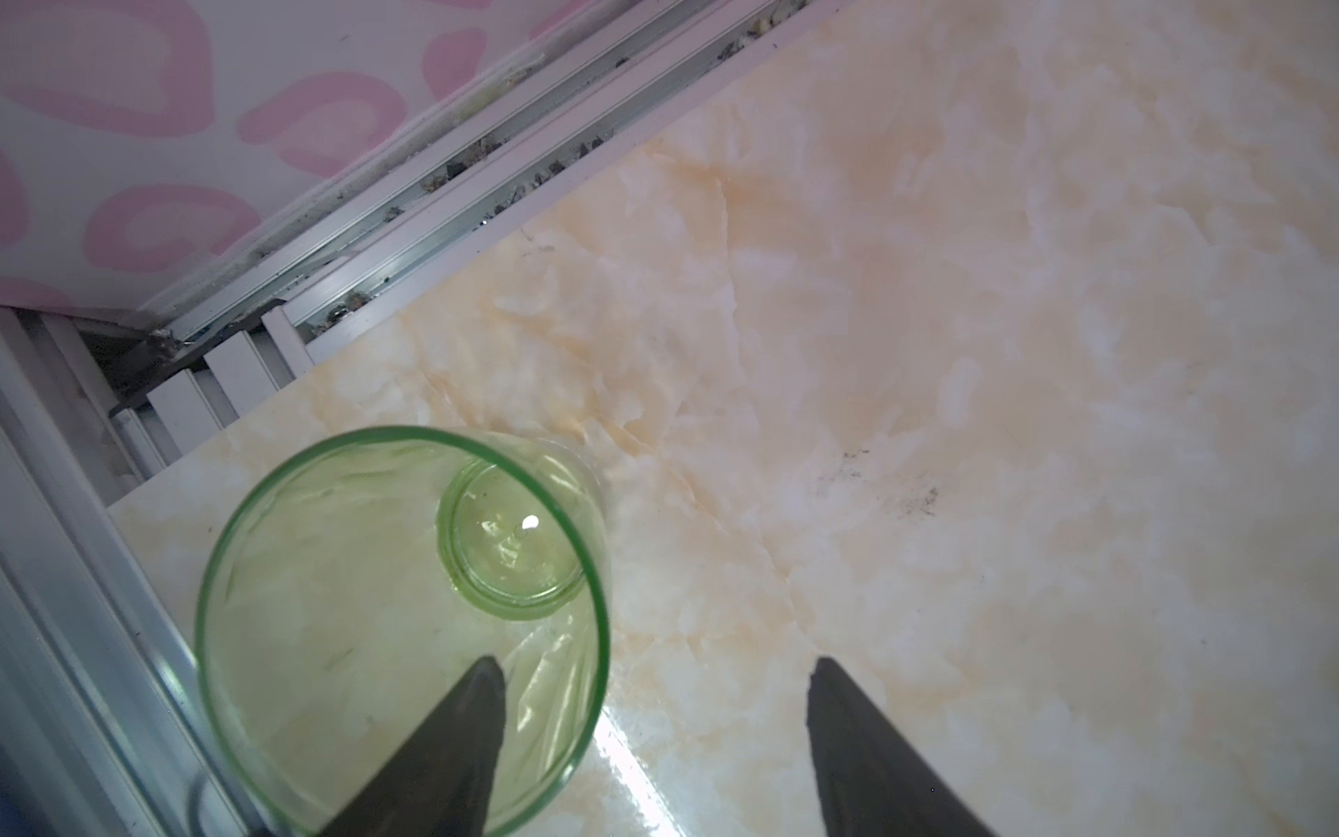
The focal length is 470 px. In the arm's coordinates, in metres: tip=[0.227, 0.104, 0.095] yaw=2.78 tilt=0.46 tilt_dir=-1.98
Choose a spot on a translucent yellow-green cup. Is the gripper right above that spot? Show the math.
Translucent yellow-green cup: pixel (476, 570)
Going straight down, the gripper lands at: (649, 553)
Error right in the picture ≈ -0.066 m
Error up in the picture ≈ -0.005 m
Picture right, in the arm's axes = (cos(yaw), sin(yaw)) = (cos(2.78), sin(2.78)) = (-0.935, 0.354)
Picture up, in the arm's axes = (-sin(yaw), cos(yaw)) = (-0.354, -0.935)
Move = error right × picture right + error up × picture up = -0.066 × (-0.935, 0.354) + (-0.005) × (-0.354, -0.935) = (0.063, -0.019) m
New position = tip + move = (0.227, 0.104) + (0.063, -0.019) = (0.290, 0.085) m
Length of the move = √(0.063² + (-0.019)²) = 0.066 m
Lined up (within 0.02 m)? 0.066 ≥ 0.02, so no
